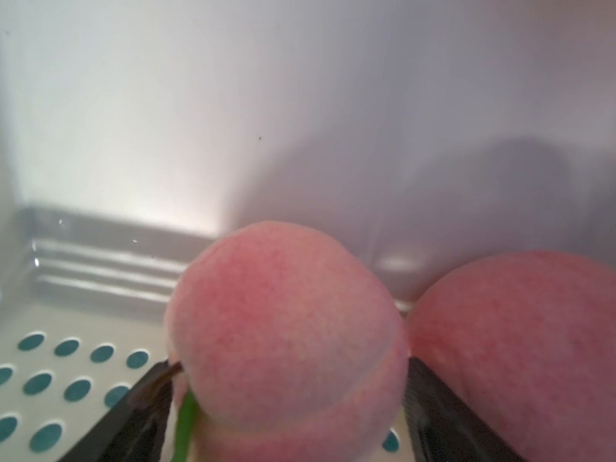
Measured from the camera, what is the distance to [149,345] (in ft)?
0.393

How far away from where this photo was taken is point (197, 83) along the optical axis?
0.310ft

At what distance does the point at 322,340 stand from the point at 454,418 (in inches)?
1.44

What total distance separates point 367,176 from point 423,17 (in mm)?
49

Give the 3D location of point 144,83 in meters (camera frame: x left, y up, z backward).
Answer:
(0.057, 0.048, -0.093)

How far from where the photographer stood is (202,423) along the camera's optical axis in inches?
3.27

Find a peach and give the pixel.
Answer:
[283, 315]

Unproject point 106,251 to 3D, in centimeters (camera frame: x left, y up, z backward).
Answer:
(8.8, -0.8, -11.7)

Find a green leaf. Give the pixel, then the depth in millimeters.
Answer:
[184,441], 80 millimeters

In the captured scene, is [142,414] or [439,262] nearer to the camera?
[142,414]

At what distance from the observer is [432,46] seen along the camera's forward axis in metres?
0.095

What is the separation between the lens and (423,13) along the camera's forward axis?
3.60 inches

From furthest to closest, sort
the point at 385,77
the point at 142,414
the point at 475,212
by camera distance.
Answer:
the point at 475,212, the point at 385,77, the point at 142,414

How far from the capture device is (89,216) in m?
0.110

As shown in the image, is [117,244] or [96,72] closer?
[96,72]

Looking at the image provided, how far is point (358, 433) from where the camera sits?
0.086 m

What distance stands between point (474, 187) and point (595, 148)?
4.1cm

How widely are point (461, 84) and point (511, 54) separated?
0.016 meters

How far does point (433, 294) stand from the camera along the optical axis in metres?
0.115
